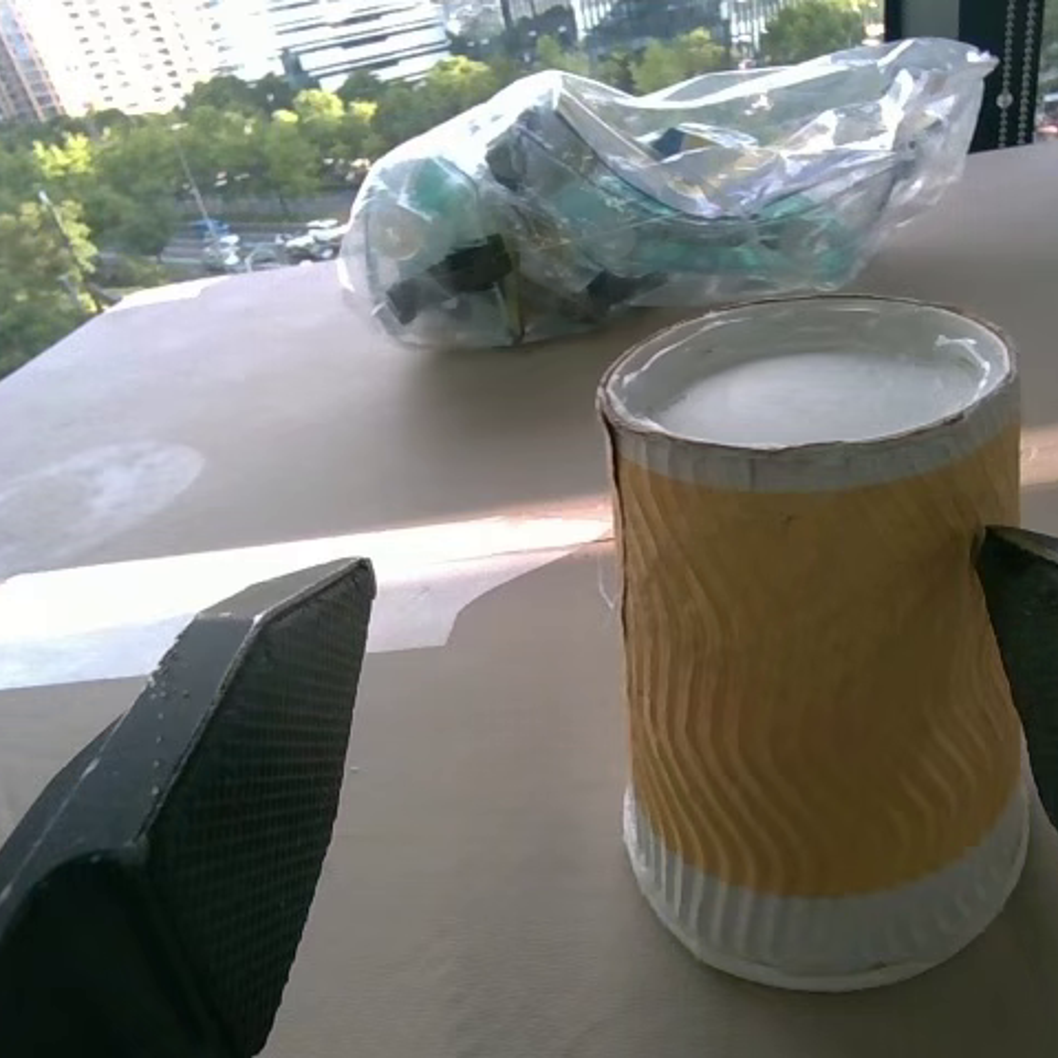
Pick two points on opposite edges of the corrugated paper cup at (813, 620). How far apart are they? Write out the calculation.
Real size ~ 10.4 cm
Edges: (806, 298), (821, 988)
Apparent size = sqrt((821 - 806)**2 + (988 - 298)**2) = 690 px
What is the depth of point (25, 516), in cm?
34.3
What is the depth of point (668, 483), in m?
0.109
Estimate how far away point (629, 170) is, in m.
0.336
